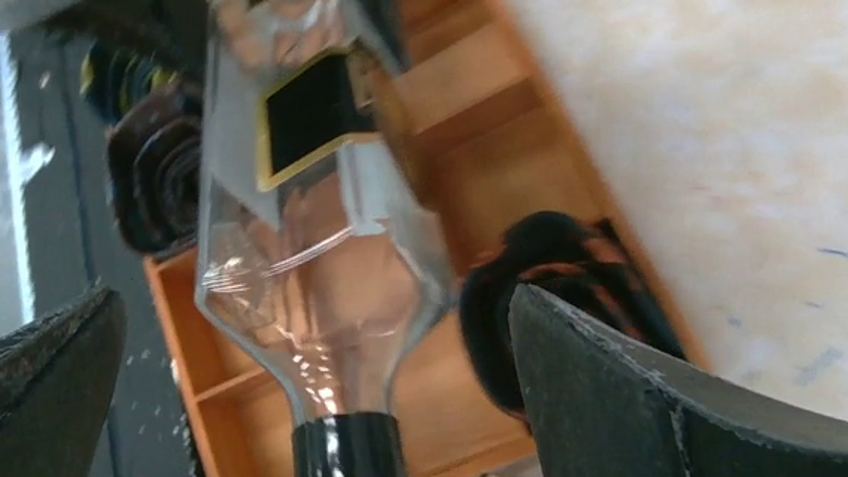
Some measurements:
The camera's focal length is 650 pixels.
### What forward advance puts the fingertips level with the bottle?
0.028 meters.

